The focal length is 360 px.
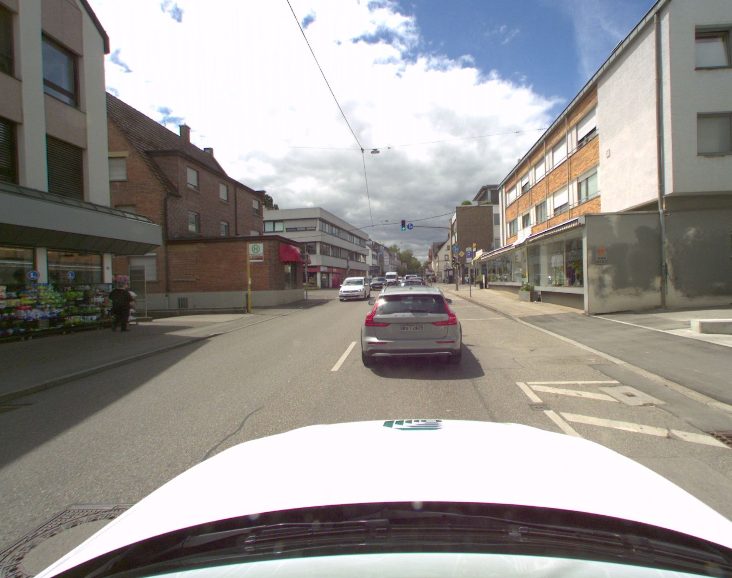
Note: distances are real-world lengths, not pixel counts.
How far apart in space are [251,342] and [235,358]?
222 centimetres

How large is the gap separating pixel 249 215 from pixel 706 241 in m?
32.2

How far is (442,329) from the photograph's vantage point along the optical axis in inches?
232

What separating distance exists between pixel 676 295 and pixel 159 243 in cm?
1871

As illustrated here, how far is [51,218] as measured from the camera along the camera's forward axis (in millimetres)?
10800

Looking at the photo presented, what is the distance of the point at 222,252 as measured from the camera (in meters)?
22.9

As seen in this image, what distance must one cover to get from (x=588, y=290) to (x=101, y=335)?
1530 cm

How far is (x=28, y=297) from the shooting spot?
1094 cm

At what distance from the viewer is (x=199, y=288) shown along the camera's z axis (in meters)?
23.2

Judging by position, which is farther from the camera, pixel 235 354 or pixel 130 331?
pixel 130 331

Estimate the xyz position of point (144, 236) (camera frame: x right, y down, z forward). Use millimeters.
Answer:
(-7873, -1875, 14066)

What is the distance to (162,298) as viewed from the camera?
924 inches

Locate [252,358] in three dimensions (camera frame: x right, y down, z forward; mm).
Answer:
(-2343, 1458, 8005)

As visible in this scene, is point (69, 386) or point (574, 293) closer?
point (69, 386)

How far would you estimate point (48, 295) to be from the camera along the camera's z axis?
1132cm

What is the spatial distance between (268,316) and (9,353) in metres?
8.91

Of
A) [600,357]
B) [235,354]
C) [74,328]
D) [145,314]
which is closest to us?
[600,357]

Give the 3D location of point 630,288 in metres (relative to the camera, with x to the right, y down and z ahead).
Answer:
(8.97, -0.02, 11.19)

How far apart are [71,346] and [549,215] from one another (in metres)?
23.1

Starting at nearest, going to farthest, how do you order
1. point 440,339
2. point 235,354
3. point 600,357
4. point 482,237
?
point 440,339 → point 600,357 → point 235,354 → point 482,237

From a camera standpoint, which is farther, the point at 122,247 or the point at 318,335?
the point at 122,247

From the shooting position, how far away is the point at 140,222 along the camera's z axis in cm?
1409

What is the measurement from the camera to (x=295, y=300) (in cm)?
2554
